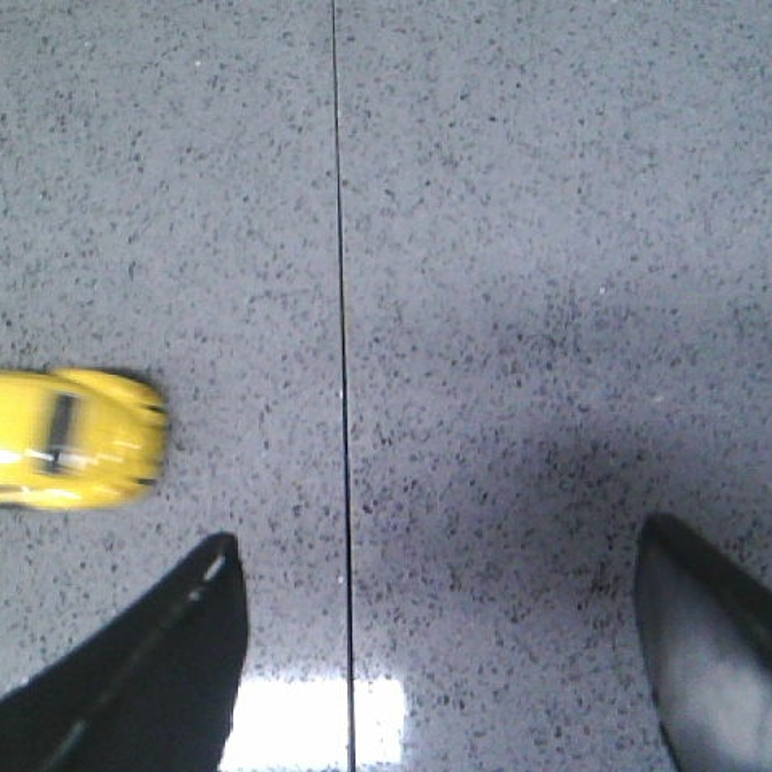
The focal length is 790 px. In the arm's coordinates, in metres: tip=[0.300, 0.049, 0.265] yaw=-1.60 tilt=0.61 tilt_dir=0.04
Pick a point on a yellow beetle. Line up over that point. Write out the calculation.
Yellow beetle: at (58, 438)
Where the gripper would land: (476, 573)
Error right in the picture ≈ -0.126 m
Error up in the picture ≈ 0.043 m
Picture right, in the arm's axes = (cos(yaw), sin(yaw)) = (cos(-1.60), sin(-1.60)) = (-0.029, -1.000)
Picture up, in the arm's axes = (-sin(yaw), cos(yaw)) = (1.000, -0.029)
Move = error right × picture right + error up × picture up = -0.126 × (-0.029, -1.000) + 0.043 × (1.000, -0.029) = (0.047, 0.125) m
Target = tip + move = (0.300, 0.049) + (0.047, 0.125) = (0.347, 0.174) m
Distance to move = √(0.047² + 0.125²) = 0.134 m
Already lined up (within 0.02 m)? 0.134 ≥ 0.02, so no
